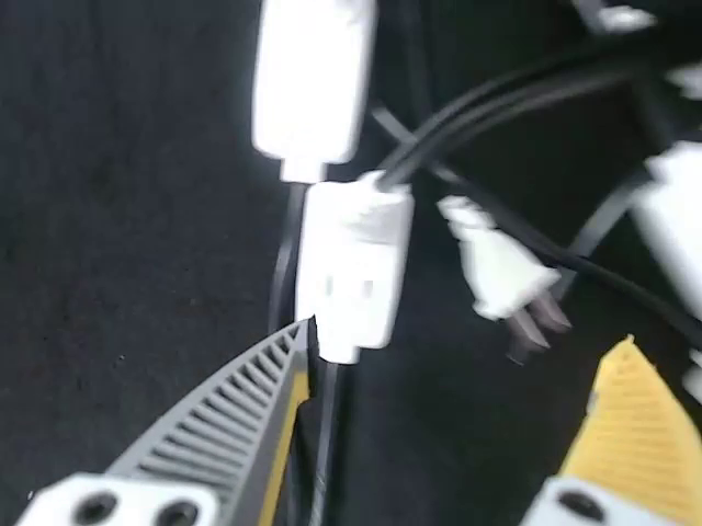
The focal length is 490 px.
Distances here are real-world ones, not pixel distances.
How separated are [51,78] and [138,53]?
30mm

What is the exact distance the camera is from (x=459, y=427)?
17.5cm

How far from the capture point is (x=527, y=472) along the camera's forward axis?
17.4 centimetres

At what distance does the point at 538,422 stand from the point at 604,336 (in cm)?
3.7

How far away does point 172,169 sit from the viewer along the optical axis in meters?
0.162

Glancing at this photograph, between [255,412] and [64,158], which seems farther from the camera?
[64,158]

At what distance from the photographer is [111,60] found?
157 millimetres

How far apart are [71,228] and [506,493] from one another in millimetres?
175

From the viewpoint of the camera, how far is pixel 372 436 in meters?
0.174

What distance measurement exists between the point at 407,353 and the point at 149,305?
8.9 centimetres

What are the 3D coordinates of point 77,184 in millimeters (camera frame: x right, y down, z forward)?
(-90, -26, 164)

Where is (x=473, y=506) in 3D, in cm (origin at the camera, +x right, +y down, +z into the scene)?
(4.4, 8.6, 17.6)

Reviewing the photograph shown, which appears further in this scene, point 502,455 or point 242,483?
point 502,455

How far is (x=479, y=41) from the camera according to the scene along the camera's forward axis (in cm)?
14.9

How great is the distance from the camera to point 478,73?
150 millimetres

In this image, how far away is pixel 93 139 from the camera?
162 mm

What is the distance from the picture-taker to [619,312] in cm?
16.1

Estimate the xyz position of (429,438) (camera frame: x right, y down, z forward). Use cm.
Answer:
(2.8, 6.2, 17.5)

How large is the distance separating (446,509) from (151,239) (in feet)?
0.453

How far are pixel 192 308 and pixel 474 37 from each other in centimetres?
12.4

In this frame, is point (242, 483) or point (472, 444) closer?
point (242, 483)
